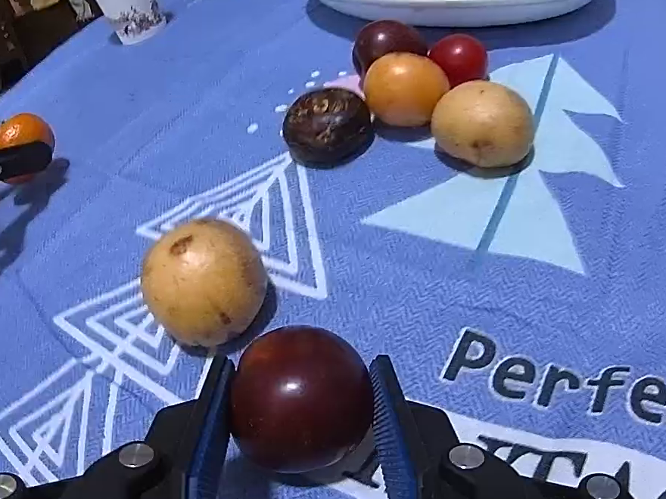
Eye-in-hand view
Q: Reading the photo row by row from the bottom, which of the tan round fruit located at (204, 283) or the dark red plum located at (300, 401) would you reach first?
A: the dark red plum
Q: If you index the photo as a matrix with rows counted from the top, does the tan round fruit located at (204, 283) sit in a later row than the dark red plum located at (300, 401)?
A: no
